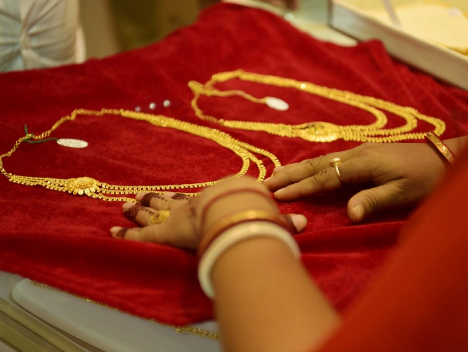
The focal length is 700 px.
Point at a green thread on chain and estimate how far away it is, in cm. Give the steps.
Location: (37, 141)
Opposite edges: (26, 135), (58, 140)
Size in the image = √((58 - 26)² + (140 - 135)²) = 32 px
Real size ≈ 3.2 cm
Distance = focal length · real size / size in the image = 700 · 3.2 / 32 = 70.0 cm
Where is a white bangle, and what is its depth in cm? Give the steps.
Location: (235, 238)
Opposite edges: (199, 267), (280, 226)
Size in the image = √((280 - 199)² + (267 - 226)²) = 91 px
Real size ≈ 5.9 cm
Distance = focal length · real size / size in the image = 700 · 5.9 / 91 = 45.4 cm
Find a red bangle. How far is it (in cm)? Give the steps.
Location: (237, 221)
Opposite edges: (201, 237), (278, 213)
Size in the image = √((278 - 201)² + (237 - 213)²) = 81 px
Real size ≈ 5.2 cm
Distance = focal length · real size / size in the image = 700 · 5.2 / 81 = 44.9 cm
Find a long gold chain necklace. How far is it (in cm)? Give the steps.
Location: (317, 127)
Opposite edges: (191, 90), (444, 129)
Size in the image = √((444 - 191)² + (129 - 90)²) = 256 px
Real size ≈ 27.9 cm
Distance = focal length · real size / size in the image = 700 · 27.9 / 256 = 76.3 cm
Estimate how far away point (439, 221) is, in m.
0.396
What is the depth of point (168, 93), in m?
0.812
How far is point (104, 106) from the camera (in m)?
0.785
